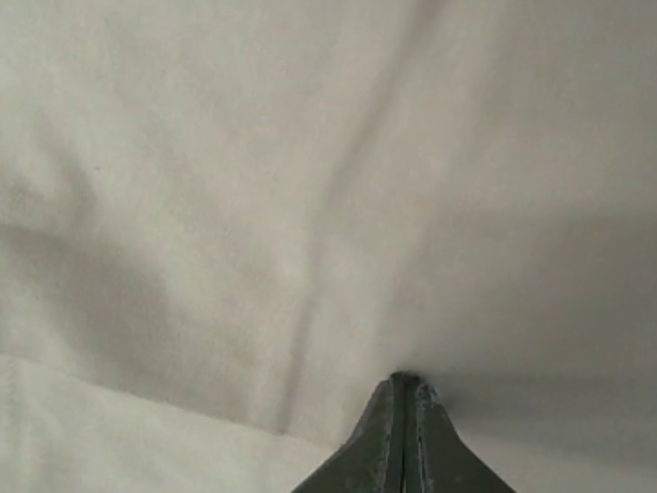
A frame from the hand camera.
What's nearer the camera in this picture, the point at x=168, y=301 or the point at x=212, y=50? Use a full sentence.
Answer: Looking at the point at x=168, y=301 and the point at x=212, y=50, the camera sits closer to the point at x=212, y=50.
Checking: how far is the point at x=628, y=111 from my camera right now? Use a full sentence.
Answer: The distance from the camera to the point at x=628, y=111 is 4.3 in.
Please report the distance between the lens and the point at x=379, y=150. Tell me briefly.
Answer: The point at x=379, y=150 is at a depth of 5.0 in.
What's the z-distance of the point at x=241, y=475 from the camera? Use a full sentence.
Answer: The estimated depth of the point at x=241, y=475 from the camera is 6.5 in.
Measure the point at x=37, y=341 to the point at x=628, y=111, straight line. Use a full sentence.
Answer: The direct distance between the point at x=37, y=341 and the point at x=628, y=111 works out to 5.1 in.
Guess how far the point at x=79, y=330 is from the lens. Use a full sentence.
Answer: The z-distance from the camera to the point at x=79, y=330 is 6.3 in.
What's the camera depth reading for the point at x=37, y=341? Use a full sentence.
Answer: The point at x=37, y=341 appears at a camera distance of 6.4 in.
